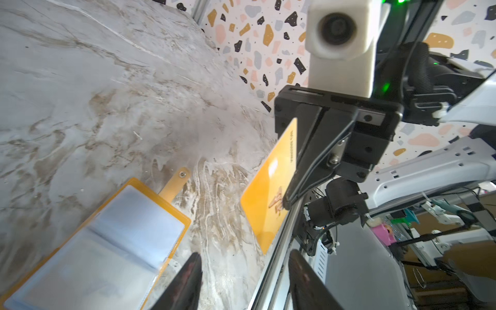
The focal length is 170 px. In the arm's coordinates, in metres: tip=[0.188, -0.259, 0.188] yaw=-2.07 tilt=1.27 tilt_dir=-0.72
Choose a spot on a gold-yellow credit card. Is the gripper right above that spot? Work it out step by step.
Gold-yellow credit card: at (270, 188)
Spot straight below the gripper: (151, 301)
Gap right in the image ≈ 0.000 m
Gap up in the image ≈ 0.031 m
Image right, in the arm's axes = (cos(yaw), sin(yaw)) = (cos(-2.07), sin(-2.07)) = (-0.479, -0.878)
Image up, in the arm's axes = (-sin(yaw), cos(yaw)) = (0.878, -0.479)
Move = gap right × image right + gap up × image up = 0.000 × (-0.479, -0.878) + 0.031 × (0.878, -0.479) = (0.027, -0.015) m
Target = tip + move = (0.188, -0.259) + (0.027, -0.015) = (0.215, -0.274) m
Length of the move = √(0.027² + (-0.015)²) = 0.031 m
Lined up (within 0.02 m)? 0.031 ≥ 0.02, so no
